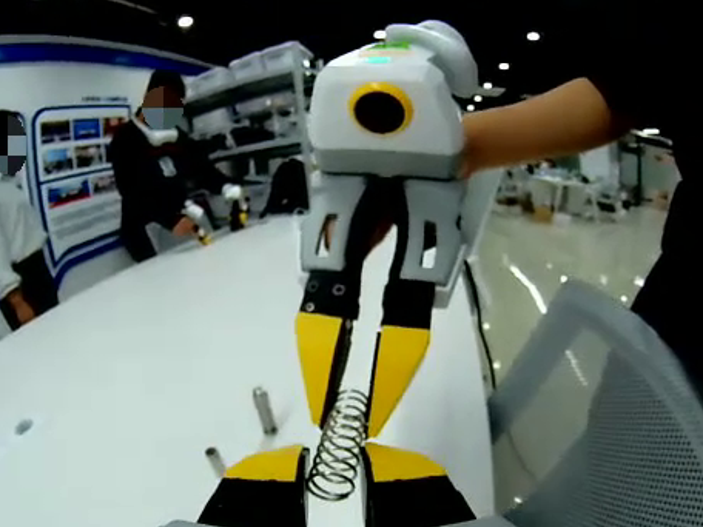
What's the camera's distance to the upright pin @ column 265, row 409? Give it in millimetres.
I'd estimate 290 millimetres.
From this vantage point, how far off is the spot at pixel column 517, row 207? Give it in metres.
It's 4.657 metres away.
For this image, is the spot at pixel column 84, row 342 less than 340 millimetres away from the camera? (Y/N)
N
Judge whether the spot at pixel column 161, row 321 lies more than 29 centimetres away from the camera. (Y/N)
Y
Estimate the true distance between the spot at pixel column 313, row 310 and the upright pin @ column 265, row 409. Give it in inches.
About 8.1 inches.
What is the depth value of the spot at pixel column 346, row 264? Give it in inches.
Around 5.9 inches.
